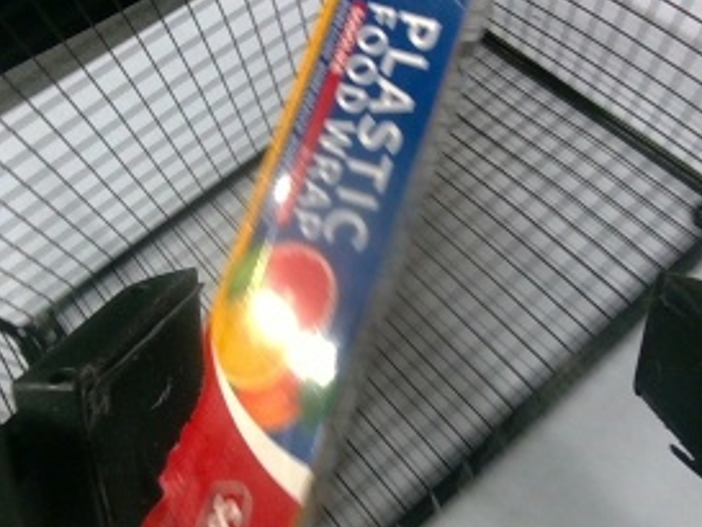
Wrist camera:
Q: I want to know how far the box seen at (335, 266) is from the camera. Answer in mm. No need to be exact.
A: 181mm
Q: I want to know how far point (345, 271) is from the camera. Answer in mm. No need to be exact.
A: 180mm
Q: Now determine: point (469, 428) or point (325, 68), which is farther from the camera?
A: point (469, 428)
Q: Give the depth of point (65, 512) relative to the camera. Answer in mm. No need to be exact.
A: 65mm
Q: Checking: how far is the box seen at (335, 266) from point (65, 512), in mm? No need to be exact.
A: 123mm
Q: Point (515, 230) is how far from the camera, in mm? No need to be exact.
A: 286mm
Q: Along the viewing direction, how far away is point (477, 487), in mm? No need to be exact.
A: 236mm
Q: Give the depth of point (662, 348) relative to the camera. Answer in mm. No need to be exact.
A: 84mm
